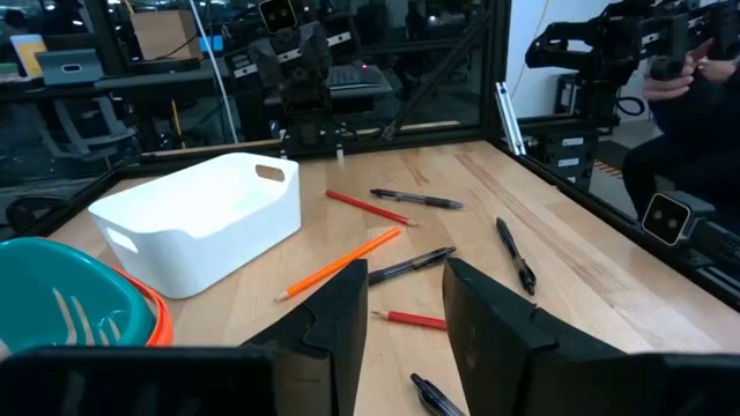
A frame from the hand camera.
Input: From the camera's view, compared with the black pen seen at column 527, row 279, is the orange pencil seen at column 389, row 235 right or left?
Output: left
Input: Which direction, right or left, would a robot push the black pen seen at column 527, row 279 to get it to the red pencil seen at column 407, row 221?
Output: left
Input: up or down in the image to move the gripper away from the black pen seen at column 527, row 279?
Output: up
